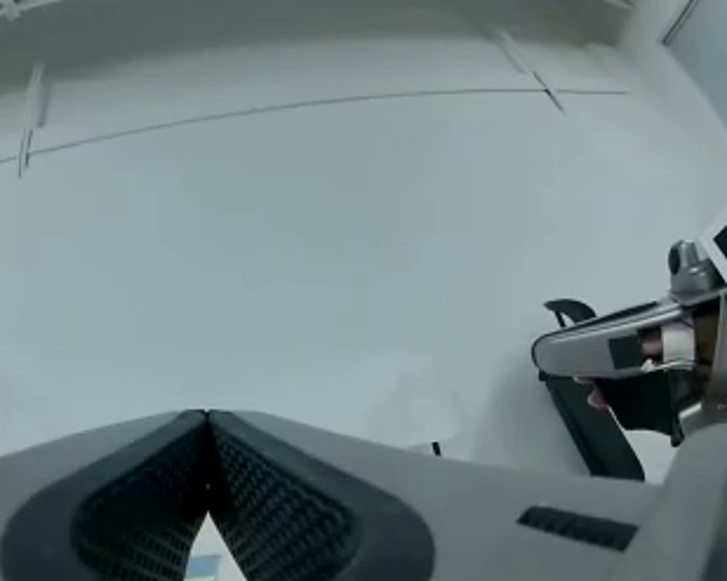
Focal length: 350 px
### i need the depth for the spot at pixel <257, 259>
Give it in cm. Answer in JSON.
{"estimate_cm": 107.8}

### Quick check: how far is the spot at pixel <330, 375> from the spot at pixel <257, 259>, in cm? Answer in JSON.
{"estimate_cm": 41.1}

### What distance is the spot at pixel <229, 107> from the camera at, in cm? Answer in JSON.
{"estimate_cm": 126.6}

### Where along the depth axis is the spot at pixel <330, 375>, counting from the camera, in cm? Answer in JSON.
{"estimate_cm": 103.5}

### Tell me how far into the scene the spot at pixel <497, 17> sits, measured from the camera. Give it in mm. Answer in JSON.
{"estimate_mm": 2162}

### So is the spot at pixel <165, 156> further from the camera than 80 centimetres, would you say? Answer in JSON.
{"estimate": true}

